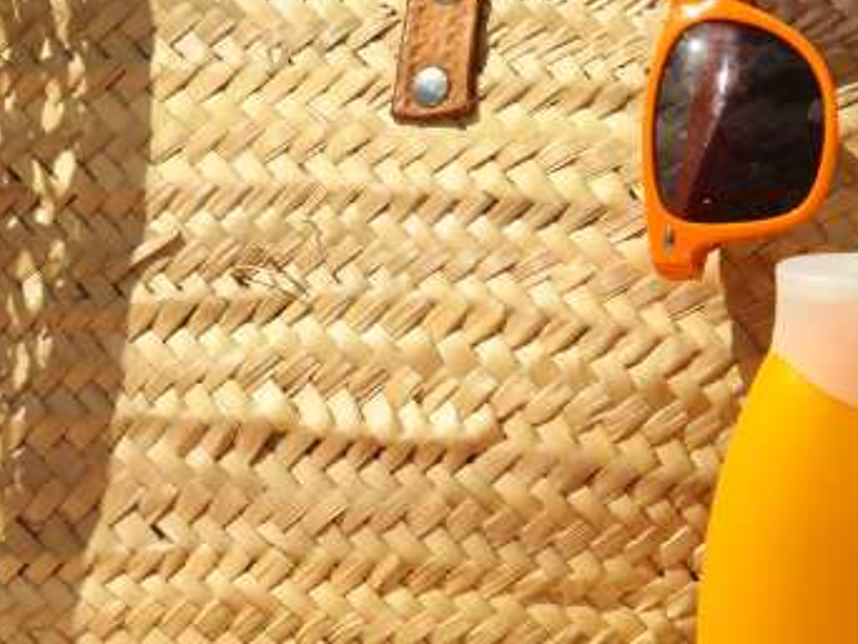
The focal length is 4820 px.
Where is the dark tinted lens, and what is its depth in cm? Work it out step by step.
Pixel: (736, 126)
Edge pixels: (733, 221), (736, 23)
Size in pixels = √((736 - 733)² + (221 - 23)²) = 198 px
Real size ≈ 4.5 cm
Depth = focal length · real size / size in pixels = 4820 · 4.5 / 198 = 109.5 cm
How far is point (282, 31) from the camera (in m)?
1.166
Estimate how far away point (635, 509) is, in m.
1.135
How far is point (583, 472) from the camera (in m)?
1.135
